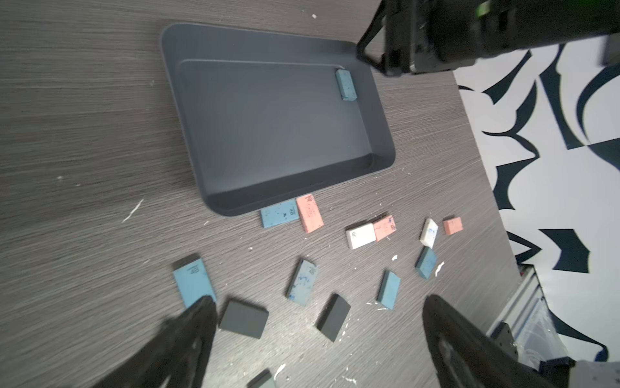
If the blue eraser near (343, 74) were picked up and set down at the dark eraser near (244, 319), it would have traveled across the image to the left.
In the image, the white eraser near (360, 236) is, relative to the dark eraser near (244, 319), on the right.
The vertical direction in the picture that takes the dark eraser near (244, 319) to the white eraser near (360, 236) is up.
